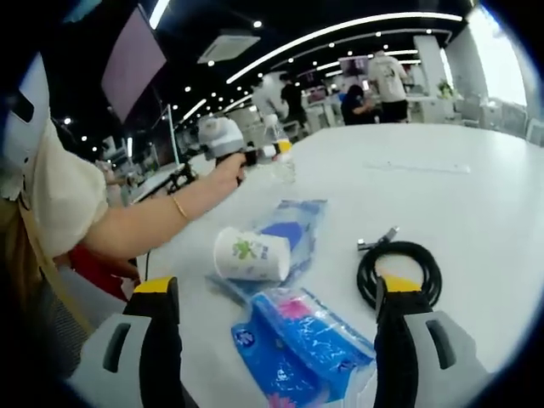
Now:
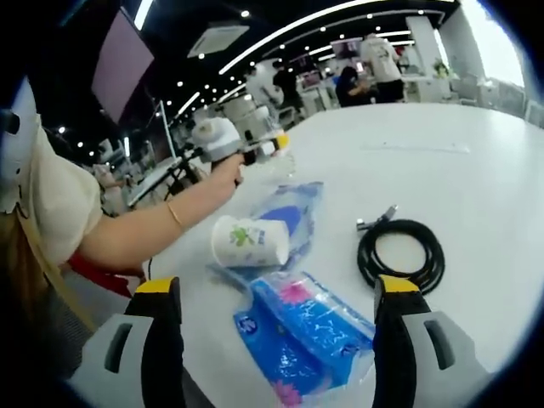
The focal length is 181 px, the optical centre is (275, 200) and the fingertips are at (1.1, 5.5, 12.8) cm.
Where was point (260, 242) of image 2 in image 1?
[263, 258]
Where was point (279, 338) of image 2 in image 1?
[277, 352]
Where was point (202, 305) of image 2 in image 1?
[200, 314]
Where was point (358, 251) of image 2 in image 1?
[358, 270]
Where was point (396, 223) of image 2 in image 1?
[396, 245]
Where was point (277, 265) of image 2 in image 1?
[277, 281]
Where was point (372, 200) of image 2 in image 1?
[374, 220]
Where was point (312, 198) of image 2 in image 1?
[314, 215]
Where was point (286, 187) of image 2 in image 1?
[289, 202]
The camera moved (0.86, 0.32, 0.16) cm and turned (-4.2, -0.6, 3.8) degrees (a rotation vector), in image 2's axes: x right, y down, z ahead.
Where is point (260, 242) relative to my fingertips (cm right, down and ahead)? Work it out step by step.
Match in image 1: (263, 258)
Lens distortion: small
Corrected for the turn = (263, 258) rotated by (4.2, 0.6, -3.8) degrees = (268, 244)
Shift in x = 268 - 260 = 8 px, too small to triangulate
Depth by eye ≈ 19.0 cm
Right of the camera ≈ -1.6 cm
Down from the camera ≈ 4.6 cm
Offset = (right, down, depth) - fingertips = (-1.6, 4.6, 19.0) - (1.1, 5.5, 12.8) = (-2.7, -0.9, 6.2) cm
Between the fingers? no
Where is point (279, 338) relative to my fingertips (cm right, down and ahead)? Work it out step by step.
Match in image 1: (277, 352)
Lens distortion: too large to triangulate
Depth by eye ≈ 13.6 cm
Right of the camera ≈ 0.3 cm
Down from the camera ≈ 13.3 cm
Offset = (right, down, depth) - fingertips = (0.3, 13.3, 13.6) - (1.1, 5.5, 12.8) = (-0.8, 7.8, 0.8) cm
Between the fingers? no
